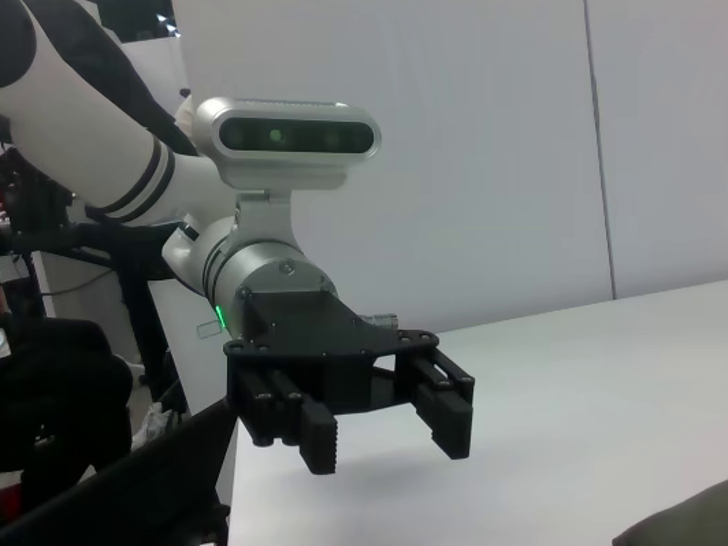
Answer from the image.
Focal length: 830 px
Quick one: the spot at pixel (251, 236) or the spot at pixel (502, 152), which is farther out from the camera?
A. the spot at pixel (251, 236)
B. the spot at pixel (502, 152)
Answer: B
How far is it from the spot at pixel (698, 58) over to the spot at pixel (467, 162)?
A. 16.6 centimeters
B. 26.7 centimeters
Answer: B
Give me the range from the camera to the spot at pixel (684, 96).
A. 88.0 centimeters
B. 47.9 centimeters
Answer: A
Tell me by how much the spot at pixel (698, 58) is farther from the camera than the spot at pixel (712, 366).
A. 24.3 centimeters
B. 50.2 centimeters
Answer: A
